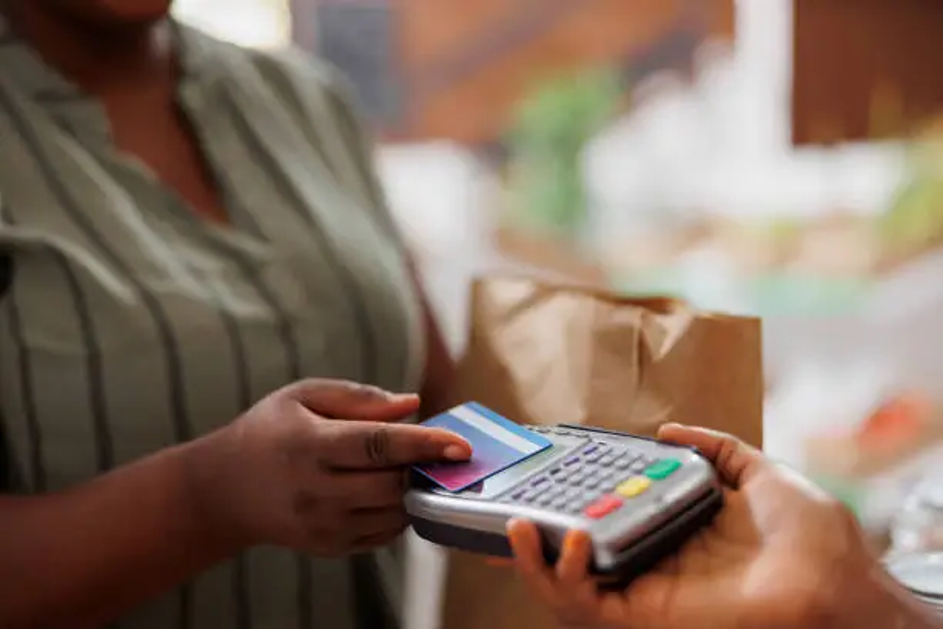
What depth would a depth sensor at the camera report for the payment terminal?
82.0 centimetres.
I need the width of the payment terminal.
7.7 centimetres.
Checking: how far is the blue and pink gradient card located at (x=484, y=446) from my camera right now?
88.4 centimetres.
